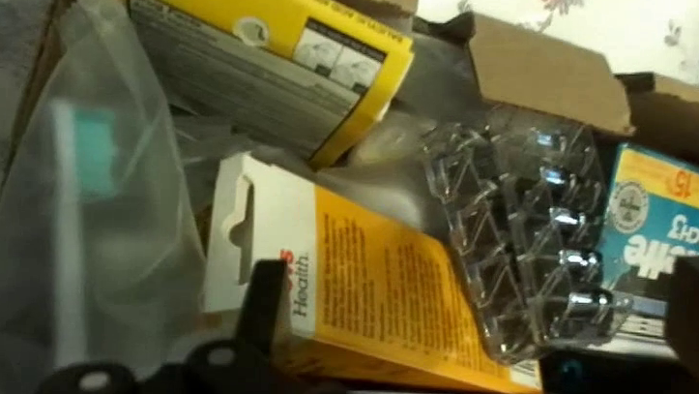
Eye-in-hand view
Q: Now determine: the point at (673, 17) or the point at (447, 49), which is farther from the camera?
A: The point at (673, 17).
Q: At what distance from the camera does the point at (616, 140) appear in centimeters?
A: Approx. 27.5 centimetres.
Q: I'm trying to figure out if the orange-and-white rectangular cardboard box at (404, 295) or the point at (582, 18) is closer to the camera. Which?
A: The orange-and-white rectangular cardboard box at (404, 295).
